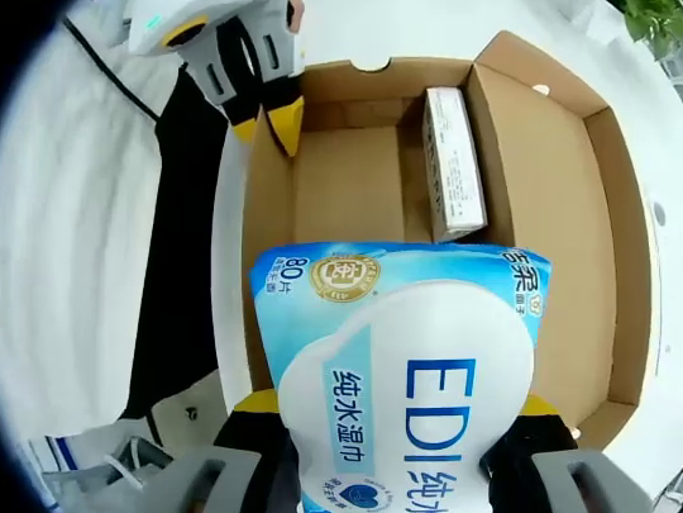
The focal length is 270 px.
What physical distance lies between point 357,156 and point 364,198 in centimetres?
4.4

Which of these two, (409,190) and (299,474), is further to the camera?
(409,190)

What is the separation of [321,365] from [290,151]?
17.7 cm

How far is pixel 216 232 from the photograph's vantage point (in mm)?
257

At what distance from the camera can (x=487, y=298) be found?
6.0cm

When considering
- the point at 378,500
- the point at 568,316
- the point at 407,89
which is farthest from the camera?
the point at 407,89

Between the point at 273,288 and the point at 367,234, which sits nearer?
the point at 273,288

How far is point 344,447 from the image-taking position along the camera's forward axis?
6.6 centimetres

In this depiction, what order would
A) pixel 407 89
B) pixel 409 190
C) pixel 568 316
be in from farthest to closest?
pixel 409 190
pixel 407 89
pixel 568 316

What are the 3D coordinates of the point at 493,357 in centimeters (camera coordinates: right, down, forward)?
(3.9, 2.6, 5.8)

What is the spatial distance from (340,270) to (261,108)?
0.494ft

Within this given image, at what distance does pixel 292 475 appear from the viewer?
62mm

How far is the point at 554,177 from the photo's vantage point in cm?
14.0

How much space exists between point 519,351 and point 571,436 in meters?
0.039

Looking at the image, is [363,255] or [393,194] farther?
[393,194]

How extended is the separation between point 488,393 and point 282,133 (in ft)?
0.650

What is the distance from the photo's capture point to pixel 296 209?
0.239m

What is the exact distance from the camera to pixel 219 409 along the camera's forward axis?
1.095 metres

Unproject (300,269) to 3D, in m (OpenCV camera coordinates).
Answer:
(-0.012, 0.004, 0.079)

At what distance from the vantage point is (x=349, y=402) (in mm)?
65

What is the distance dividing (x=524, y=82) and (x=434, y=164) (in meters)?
0.117

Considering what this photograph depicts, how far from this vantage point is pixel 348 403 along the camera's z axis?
0.215ft

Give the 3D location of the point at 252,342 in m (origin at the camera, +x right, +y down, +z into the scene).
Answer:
(-0.053, 0.048, 0.143)
